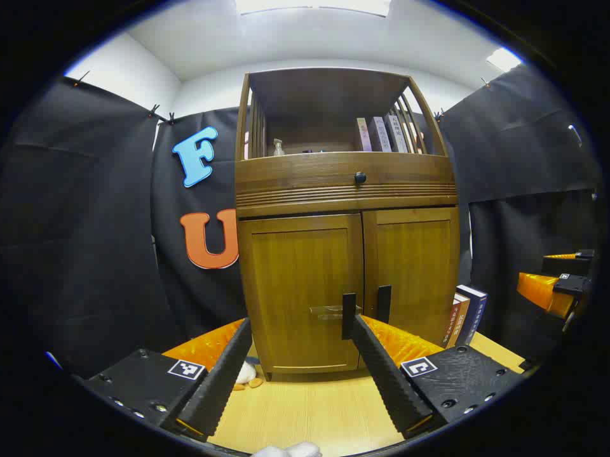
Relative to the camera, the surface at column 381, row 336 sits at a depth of 10.9 centimetres.
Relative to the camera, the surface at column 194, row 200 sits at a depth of 80.9 centimetres.
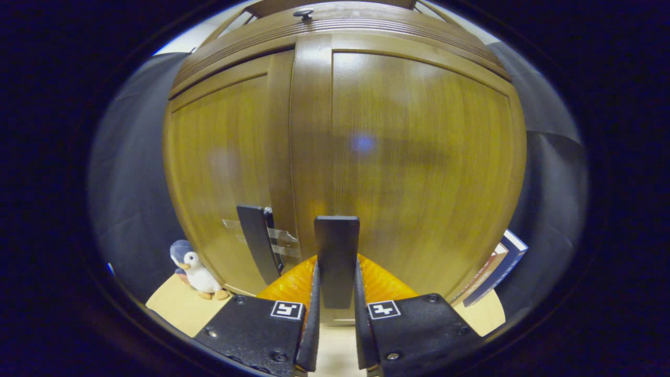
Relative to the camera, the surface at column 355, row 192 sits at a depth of 16.4 centimetres.
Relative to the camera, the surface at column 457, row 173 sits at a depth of 14.7 centimetres.
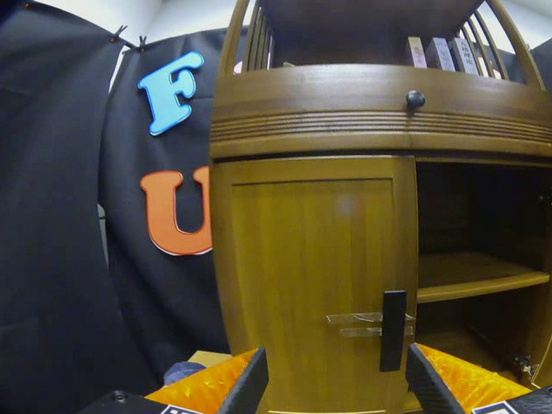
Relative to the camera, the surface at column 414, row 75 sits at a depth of 30.9 centimetres.
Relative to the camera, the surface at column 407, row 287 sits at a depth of 30.7 centimetres.
